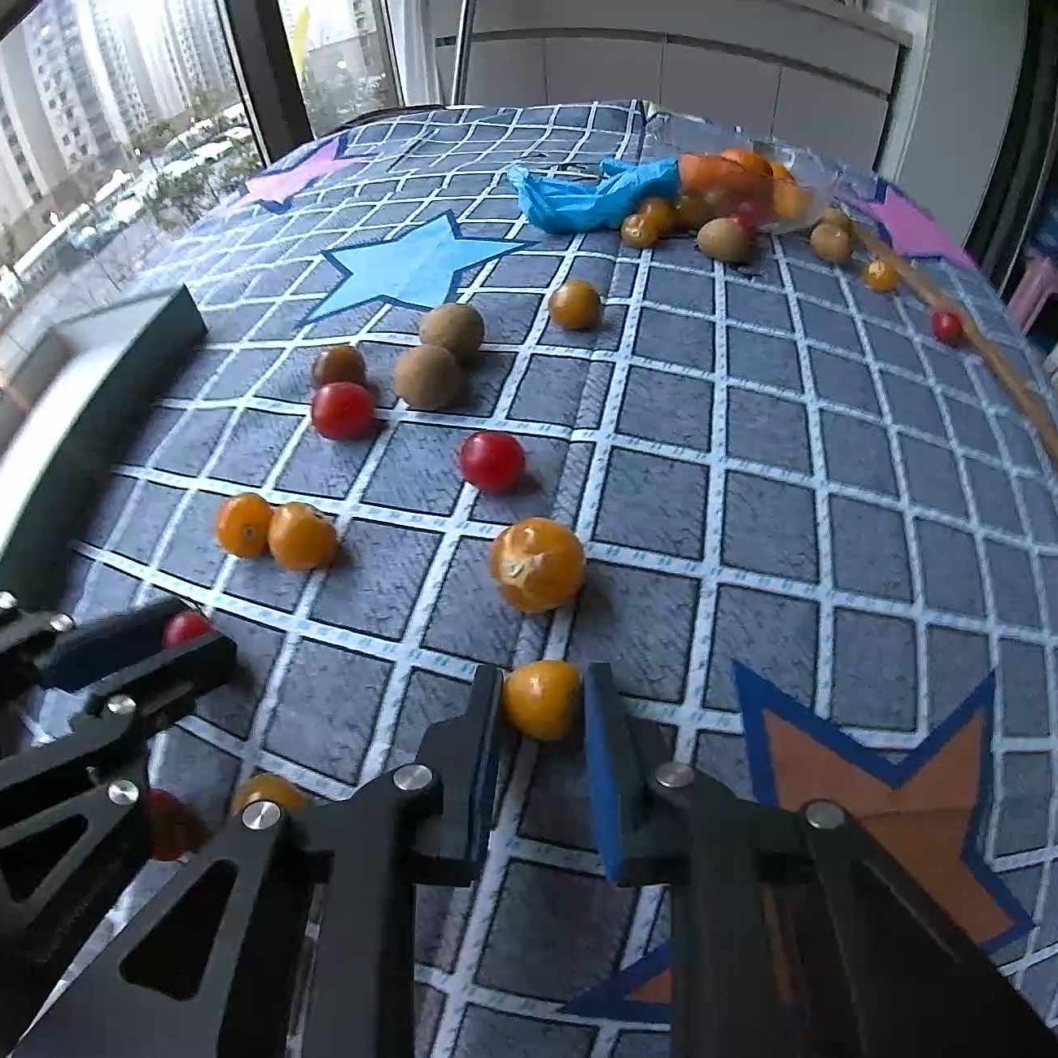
How wide is the orange fruit at column 535, row 560, so I know how far to open the claw, in millimetres? Just the number. -> 24
Any idea how far the orange fruit at column 535, row 560 is from the tan round fruit at column 721, row 237, in millimetres? Just the number. -> 212
